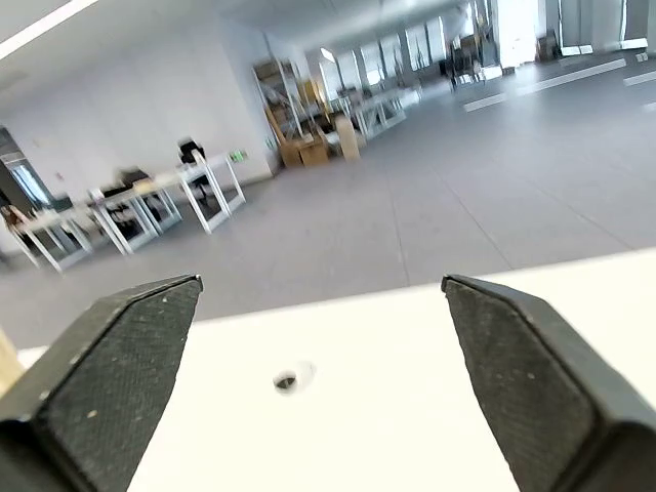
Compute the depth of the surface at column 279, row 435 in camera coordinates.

About 0.318 metres.

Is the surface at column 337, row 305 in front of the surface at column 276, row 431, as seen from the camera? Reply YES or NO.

NO.

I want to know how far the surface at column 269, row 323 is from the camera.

About 0.487 metres.

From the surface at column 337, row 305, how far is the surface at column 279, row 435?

About 0.200 metres.

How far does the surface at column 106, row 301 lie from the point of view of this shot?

About 0.071 metres.

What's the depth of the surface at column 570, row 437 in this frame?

About 0.051 metres.

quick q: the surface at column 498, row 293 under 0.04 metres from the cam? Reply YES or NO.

NO.

